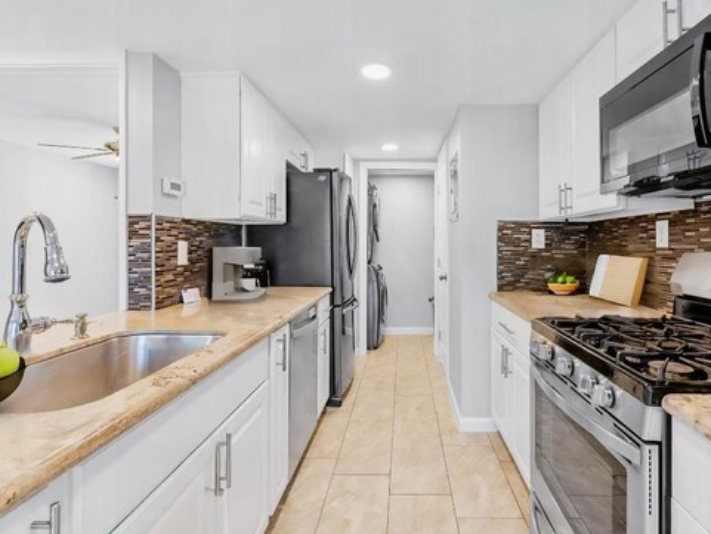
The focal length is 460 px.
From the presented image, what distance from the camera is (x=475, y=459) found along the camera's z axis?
2.56 meters

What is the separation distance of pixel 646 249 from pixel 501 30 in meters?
1.28

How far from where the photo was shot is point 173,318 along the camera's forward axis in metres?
2.12

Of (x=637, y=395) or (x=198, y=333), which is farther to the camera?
(x=198, y=333)

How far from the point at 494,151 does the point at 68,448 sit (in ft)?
8.94

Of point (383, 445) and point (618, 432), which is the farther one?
point (383, 445)

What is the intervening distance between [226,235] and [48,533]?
2.62 m

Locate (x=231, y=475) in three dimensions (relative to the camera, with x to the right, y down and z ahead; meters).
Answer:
(-0.39, 0.66, 1.51)

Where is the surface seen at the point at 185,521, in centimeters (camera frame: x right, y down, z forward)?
(-43, 64, 123)

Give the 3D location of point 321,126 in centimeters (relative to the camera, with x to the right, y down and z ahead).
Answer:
(-26, -113, 366)

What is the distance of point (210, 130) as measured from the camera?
2.63 meters

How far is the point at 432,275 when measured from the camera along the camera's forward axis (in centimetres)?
598

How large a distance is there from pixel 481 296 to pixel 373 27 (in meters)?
1.75

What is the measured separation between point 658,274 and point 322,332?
201 cm

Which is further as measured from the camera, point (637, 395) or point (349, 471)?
point (349, 471)

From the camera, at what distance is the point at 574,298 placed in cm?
258

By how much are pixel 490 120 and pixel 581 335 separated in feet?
6.31

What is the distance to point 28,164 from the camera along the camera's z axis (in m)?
4.70

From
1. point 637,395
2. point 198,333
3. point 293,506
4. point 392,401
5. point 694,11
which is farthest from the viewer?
point 392,401

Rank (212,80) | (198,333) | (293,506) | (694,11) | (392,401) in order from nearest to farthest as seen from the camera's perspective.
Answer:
(694,11), (198,333), (293,506), (212,80), (392,401)

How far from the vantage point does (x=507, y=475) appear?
236 cm

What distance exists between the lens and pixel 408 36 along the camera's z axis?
1997 millimetres

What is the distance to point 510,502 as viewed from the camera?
2113 mm
